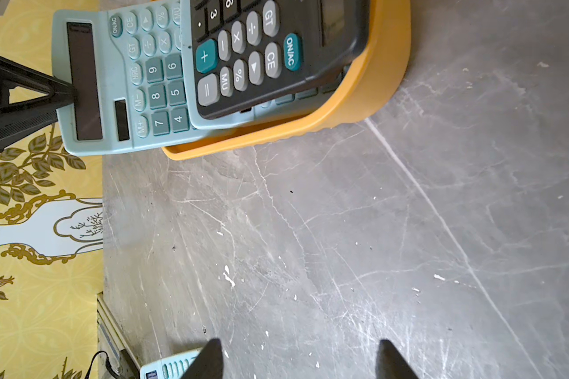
How far should the hand move laterally to line up with the pale blue calculator at [163, 372]?
(a) right: 18.5 cm (b) left: 18.5 cm
(b)
From this vantage point, how far off is the pale blue calculator at [163, 372]?
(a) 41.5 cm (b) 20.0 cm
(a)
In the end effector frame, what up/down move lines me up with the pale blue calculator at [163, 372]?
(a) down: 31.6 cm (b) up: 31.6 cm
(a)
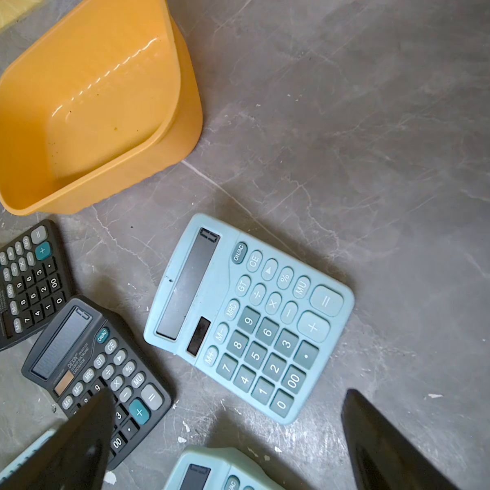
How far should the hand move laterally to line up with the pale blue calculator at [249, 313]?
(a) left: 2.1 cm (b) right: 2.1 cm
(b)
From this vantage point, how far off is the boxed black calculator at [85, 359]?
(a) 14.8 cm (b) 29.7 cm (c) 7.4 cm
(b)
In the end effector frame, what up/down move lines me up with the shallow orange-yellow plastic storage box at [96, 109]?
(a) down: 7.7 cm (b) up: 7.7 cm
(b)
